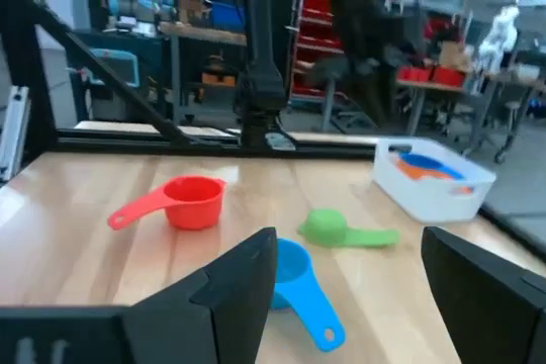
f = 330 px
[request] If I want a cropped picture showing the light blue measuring cup located at (298, 293) without the red cup located at (192, 217), should I cut from the right or left side?
[reply] left
[request] Approaching the red cup located at (192, 217) to sweep it over to the light blue measuring cup located at (298, 293): come at it from the left or right, in camera terms?
[reply] left
